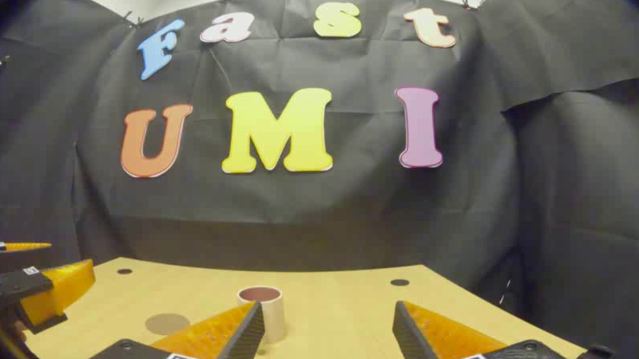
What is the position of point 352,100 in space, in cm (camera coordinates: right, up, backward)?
(10.9, 30.5, -81.8)

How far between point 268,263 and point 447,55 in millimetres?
1076

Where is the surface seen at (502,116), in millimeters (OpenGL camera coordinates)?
(664, 278, -739)

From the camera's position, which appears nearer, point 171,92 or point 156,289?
point 156,289

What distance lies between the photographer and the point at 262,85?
33.17 inches

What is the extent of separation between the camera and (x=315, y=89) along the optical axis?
0.83 metres

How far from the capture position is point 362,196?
0.78 m

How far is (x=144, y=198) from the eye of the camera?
767mm

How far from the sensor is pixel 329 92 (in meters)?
0.83

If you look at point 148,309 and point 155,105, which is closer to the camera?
point 148,309

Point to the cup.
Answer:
(265, 310)

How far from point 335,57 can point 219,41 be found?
0.50 metres

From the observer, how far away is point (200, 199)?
0.78m

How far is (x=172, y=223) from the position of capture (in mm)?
759

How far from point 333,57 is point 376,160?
0.48 metres

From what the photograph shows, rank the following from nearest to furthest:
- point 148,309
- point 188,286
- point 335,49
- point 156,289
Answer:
point 148,309 < point 156,289 < point 188,286 < point 335,49

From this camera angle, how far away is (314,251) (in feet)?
2.57

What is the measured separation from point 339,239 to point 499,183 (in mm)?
603
